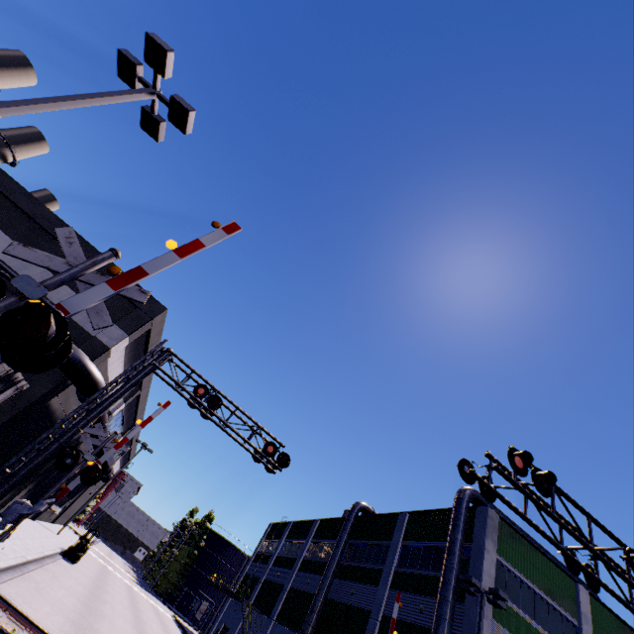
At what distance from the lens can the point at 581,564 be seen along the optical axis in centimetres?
880

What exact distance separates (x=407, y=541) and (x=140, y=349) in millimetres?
24217

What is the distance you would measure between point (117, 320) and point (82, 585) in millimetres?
17739

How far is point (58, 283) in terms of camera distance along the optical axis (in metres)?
4.58

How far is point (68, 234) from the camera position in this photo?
521 centimetres

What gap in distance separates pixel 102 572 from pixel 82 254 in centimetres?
4227

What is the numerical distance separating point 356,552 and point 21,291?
111 ft

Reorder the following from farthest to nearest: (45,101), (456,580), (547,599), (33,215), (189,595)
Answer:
(189,595), (547,599), (456,580), (33,215), (45,101)

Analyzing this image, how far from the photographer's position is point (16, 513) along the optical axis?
1132 centimetres

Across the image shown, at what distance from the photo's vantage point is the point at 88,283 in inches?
194

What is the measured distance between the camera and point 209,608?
55.6 meters

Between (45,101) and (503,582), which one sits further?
(503,582)

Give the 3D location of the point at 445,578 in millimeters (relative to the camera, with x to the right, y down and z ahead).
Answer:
(7392, 15041, 18266)

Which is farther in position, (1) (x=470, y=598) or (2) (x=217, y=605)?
(2) (x=217, y=605)

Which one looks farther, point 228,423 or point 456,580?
point 456,580

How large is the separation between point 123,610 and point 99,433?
19.0 m

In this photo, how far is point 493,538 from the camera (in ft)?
64.7

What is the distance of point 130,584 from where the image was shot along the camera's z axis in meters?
40.3

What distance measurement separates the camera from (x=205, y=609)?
55062mm

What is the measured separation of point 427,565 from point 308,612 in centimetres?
1151

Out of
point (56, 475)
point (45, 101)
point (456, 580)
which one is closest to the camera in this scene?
point (45, 101)

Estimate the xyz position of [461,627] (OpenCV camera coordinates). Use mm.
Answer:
(7836, 16884, 17234)

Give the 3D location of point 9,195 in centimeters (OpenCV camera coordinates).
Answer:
(-1613, -636, 1662)
